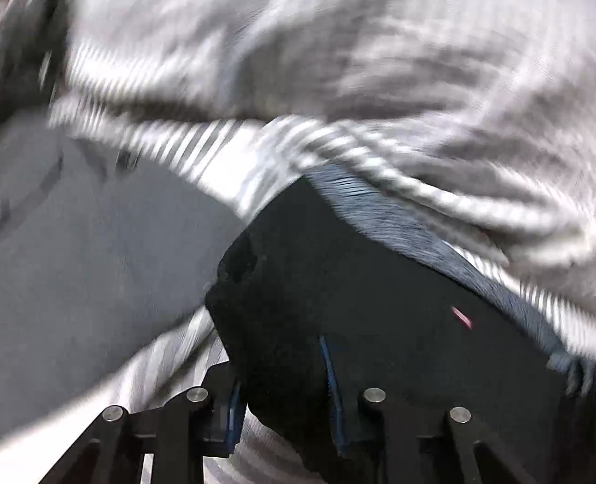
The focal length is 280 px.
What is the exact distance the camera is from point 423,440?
0.179 ft

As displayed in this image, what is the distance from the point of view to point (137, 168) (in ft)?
0.777

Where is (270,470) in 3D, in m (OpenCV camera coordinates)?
(-0.014, 0.126, 0.119)

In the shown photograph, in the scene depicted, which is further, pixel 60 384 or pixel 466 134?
pixel 466 134

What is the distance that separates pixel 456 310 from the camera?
0.512 ft

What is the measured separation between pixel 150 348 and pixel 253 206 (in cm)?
12.3

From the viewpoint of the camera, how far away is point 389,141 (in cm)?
21.8

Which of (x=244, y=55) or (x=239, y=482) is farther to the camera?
(x=244, y=55)

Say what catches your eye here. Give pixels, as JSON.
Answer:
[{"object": "pants", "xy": [376, 303]}, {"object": "grey-and-white striped cloth", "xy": [330, 45]}]

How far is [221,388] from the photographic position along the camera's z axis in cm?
7.6

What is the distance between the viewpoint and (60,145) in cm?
25.7

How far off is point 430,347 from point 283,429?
0.096 m

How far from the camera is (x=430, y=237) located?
0.178 meters

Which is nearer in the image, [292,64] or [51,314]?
[51,314]

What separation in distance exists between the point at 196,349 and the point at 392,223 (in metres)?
0.146

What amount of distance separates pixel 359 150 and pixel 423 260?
107 mm

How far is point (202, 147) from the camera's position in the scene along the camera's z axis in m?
0.261

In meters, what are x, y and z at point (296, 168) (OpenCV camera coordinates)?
(-0.001, -0.061, 0.232)
